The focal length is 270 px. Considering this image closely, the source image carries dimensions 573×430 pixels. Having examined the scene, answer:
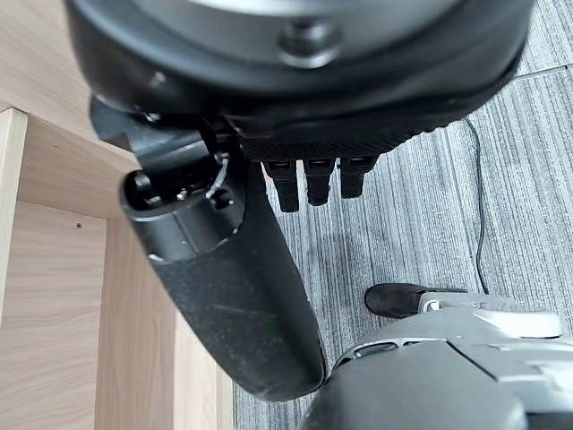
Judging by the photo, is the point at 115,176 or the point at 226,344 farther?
the point at 115,176

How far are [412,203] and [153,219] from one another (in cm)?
58.5

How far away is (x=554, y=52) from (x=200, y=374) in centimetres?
94.7

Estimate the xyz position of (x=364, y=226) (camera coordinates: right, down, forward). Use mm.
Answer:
(173, 8, 591)

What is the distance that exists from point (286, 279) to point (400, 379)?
7.4 centimetres

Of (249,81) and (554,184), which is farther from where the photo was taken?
(554,184)

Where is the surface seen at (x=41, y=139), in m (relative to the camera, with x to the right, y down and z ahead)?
(-0.309, -0.105, 0.350)

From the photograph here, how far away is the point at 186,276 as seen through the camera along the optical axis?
66 millimetres

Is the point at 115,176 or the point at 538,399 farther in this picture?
the point at 115,176

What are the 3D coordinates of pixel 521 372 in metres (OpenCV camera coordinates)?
(0.089, 0.057, 0.102)

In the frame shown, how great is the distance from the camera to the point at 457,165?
21.66 inches

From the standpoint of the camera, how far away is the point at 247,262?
7.1cm

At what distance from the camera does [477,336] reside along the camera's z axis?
6.22 inches

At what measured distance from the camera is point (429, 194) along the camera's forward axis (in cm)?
55.8

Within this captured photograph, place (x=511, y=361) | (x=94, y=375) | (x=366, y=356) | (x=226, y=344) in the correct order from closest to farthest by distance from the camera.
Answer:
(x=226, y=344) < (x=511, y=361) < (x=366, y=356) < (x=94, y=375)

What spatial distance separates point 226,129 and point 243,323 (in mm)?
52

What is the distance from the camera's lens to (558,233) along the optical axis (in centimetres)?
47.5

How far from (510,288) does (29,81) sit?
73.6 cm

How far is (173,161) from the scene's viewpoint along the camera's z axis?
63 mm

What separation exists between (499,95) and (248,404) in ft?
2.69

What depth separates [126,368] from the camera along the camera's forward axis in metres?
0.61

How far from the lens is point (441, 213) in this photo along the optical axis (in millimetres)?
544

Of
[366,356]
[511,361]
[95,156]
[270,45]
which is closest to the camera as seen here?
[270,45]
